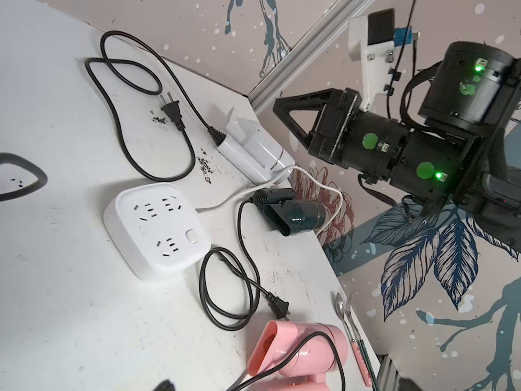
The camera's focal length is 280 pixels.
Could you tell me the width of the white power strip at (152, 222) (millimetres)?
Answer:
95 millimetres
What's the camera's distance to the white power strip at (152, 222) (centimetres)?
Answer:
29.7 centimetres
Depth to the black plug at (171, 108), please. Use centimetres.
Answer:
43.9 centimetres
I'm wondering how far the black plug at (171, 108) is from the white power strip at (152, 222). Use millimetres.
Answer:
227 millimetres
